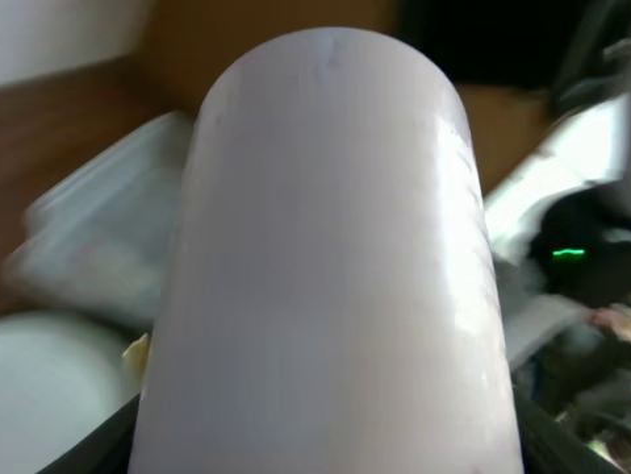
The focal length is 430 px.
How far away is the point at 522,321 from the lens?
1.237 feet

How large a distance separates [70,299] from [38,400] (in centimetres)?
12.5

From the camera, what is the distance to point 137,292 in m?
0.542

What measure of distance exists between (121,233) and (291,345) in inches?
24.56

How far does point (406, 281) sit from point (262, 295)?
2.2 cm

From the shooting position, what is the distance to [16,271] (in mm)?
499

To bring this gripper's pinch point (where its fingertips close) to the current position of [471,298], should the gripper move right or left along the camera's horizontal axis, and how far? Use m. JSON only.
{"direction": "right", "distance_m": 0.024}

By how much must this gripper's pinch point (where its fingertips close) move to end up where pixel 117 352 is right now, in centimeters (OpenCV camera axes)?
(-22.7, 9.7, 39.5)

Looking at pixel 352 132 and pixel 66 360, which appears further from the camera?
pixel 66 360

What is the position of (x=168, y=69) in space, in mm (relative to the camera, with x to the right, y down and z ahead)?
(-336, -385, 987)

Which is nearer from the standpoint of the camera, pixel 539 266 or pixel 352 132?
pixel 352 132

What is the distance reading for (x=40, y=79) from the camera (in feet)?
2.522

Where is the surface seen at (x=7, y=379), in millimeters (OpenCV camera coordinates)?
(-293, 136, 413)

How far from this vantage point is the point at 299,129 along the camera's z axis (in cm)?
7.5

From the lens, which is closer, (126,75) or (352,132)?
(352,132)

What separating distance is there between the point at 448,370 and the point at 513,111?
894 millimetres

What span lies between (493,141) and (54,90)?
2.757 feet

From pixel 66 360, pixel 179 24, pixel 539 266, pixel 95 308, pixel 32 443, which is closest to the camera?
pixel 32 443

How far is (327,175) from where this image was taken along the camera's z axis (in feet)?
0.234

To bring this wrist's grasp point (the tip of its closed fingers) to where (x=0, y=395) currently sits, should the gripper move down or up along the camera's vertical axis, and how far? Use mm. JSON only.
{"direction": "down", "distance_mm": 113}

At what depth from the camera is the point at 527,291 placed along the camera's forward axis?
0.378m

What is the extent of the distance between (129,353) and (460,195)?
0.492 meters

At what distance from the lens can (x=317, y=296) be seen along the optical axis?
0.208 ft

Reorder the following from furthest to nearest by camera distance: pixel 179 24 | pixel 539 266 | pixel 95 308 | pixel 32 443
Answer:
pixel 179 24, pixel 95 308, pixel 539 266, pixel 32 443

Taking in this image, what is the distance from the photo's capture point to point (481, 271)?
7.9 centimetres

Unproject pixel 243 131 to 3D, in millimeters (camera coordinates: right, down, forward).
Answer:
(-13, -19, 79)

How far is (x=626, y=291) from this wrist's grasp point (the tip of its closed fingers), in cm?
35.6
